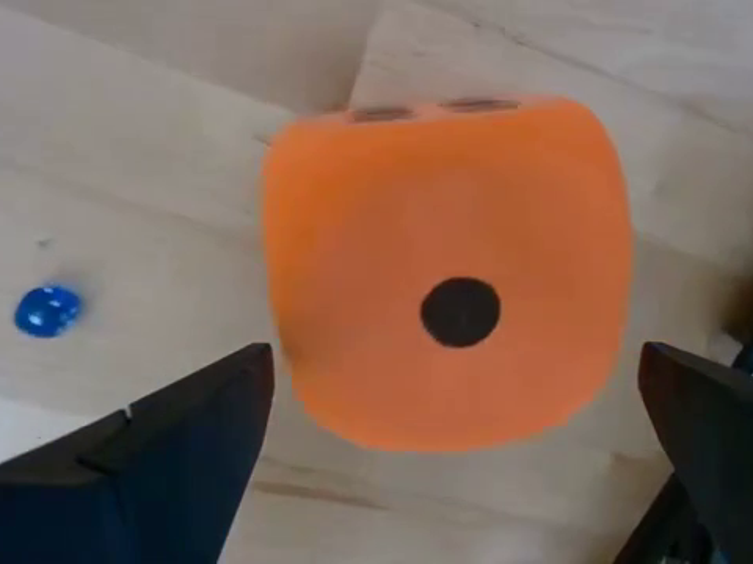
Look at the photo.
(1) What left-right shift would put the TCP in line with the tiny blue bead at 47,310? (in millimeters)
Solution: left 139 millimeters
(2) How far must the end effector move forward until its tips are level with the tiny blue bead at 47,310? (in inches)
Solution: 2.6 inches
